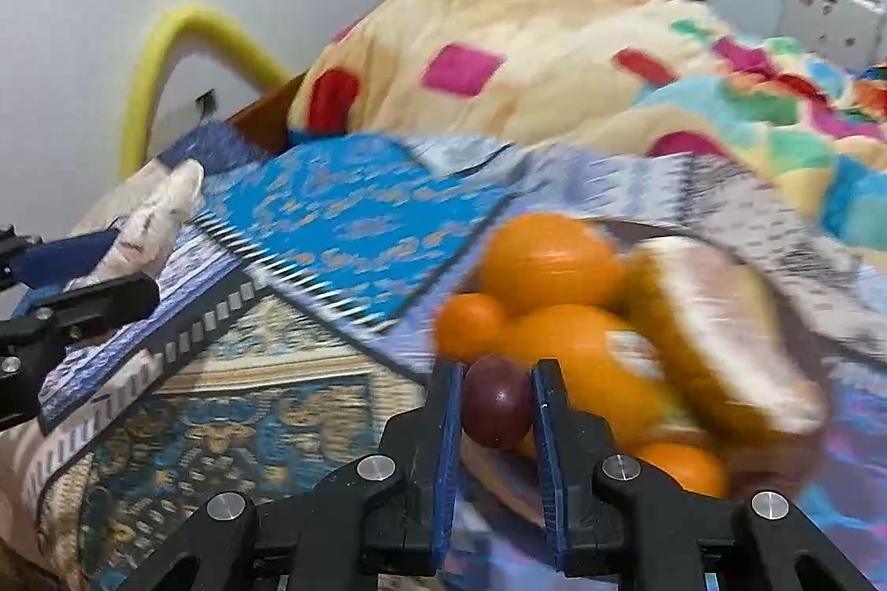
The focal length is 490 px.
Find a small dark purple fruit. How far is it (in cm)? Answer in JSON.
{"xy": [497, 402], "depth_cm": 11.1}
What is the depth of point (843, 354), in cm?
22.1
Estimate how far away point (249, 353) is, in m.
0.231
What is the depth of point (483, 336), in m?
0.188
